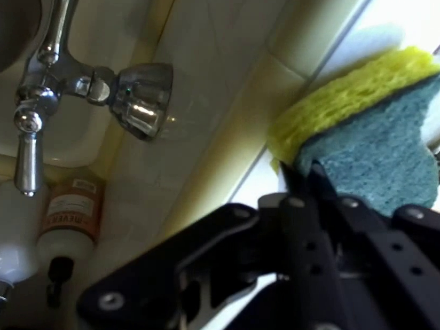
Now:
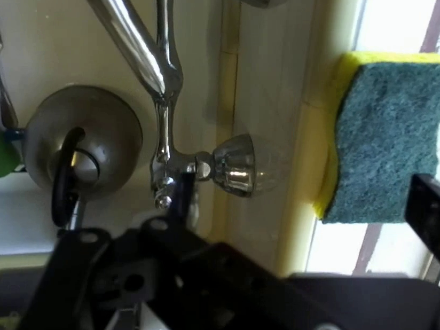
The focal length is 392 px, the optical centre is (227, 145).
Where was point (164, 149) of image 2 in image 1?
[51, 47]
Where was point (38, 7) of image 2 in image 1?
out of view
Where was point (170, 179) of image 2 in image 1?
[48, 91]
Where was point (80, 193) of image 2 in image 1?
out of view
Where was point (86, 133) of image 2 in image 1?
out of view
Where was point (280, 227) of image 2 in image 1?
[174, 198]
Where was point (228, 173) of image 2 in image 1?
[131, 105]
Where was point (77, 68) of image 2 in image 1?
out of view
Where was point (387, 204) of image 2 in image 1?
hidden
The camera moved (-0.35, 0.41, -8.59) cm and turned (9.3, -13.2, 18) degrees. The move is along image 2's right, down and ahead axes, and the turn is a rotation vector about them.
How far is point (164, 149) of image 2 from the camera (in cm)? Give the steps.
In image 1: (51, 47)
Lens distortion: small
Without the rotation = (51, 47) rotated by (-9.3, 13.2, -18) degrees = (142, 157)
Disparity in x = 142 - 164 = -22 px
Pixels from centre = 142 - 227 = -85 px
Depth = (focal length · move right - pixels from centre · move ahead) / disparity = (392 · (-0.35) - (-85) · (-8.59)) / (-22) = (-137.2 - 730.15) / (-22) = -867.35 / (-22) = 39.4 cm
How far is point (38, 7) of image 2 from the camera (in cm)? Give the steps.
In image 1: out of view, so can't triangulate
Estimated depth ≈ 58.2 cm
